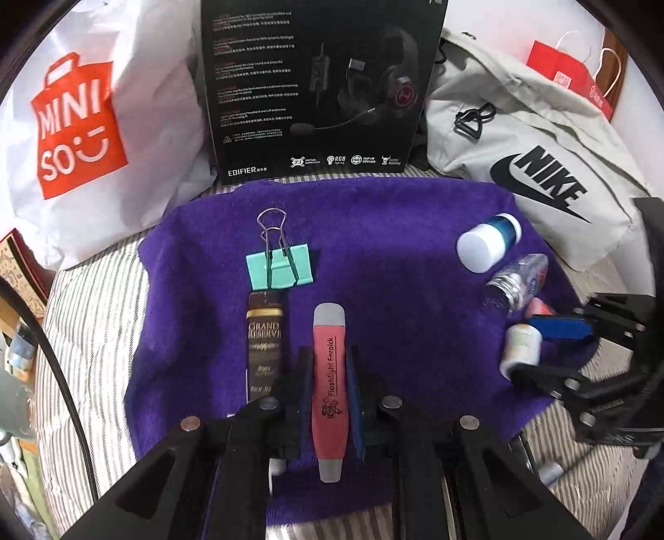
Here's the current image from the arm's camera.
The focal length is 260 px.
Comparing the purple towel @ (374, 233) with the pink flashlight pen @ (329, 386), the object at greater depth is the purple towel.
Of the dark tube @ (264, 341) and the point at (514, 201), the one farther from the camera is the point at (514, 201).
The point at (417, 77) has a depth from the camera of 17.1 centimeters.
